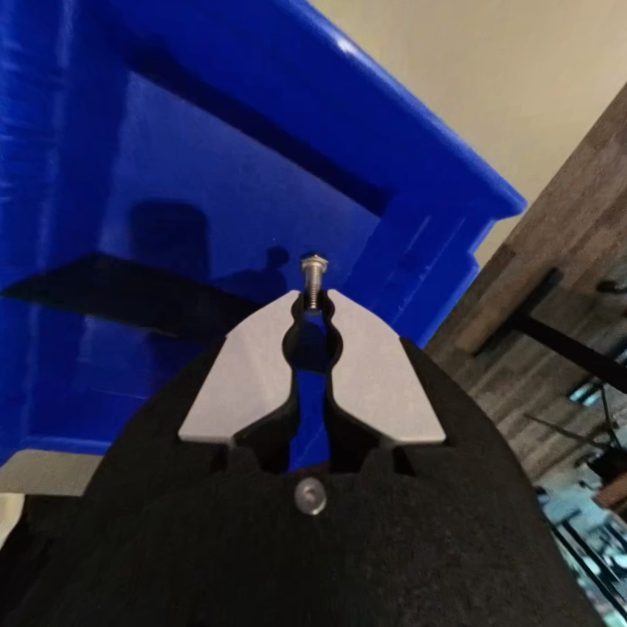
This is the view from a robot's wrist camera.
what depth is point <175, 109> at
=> 0.16m
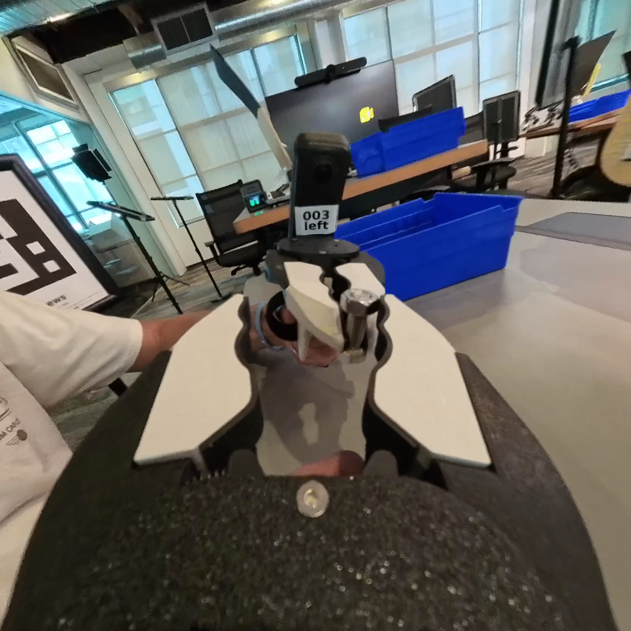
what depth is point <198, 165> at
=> 4.40m
